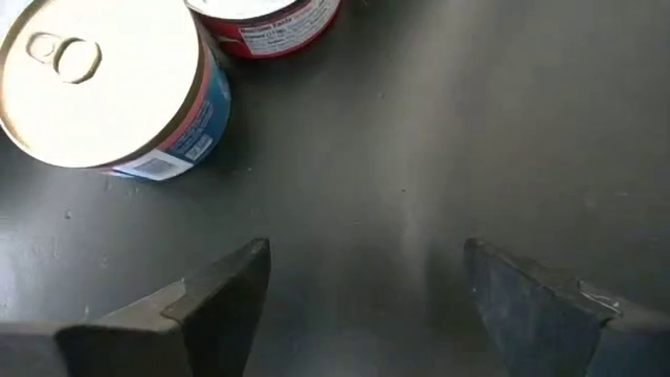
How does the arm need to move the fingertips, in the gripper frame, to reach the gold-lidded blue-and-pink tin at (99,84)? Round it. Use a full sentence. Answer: To touch the gold-lidded blue-and-pink tin at (99,84), the robot must shift its gripper 0.10 m left, 0.05 m up and 0.03 m forward.
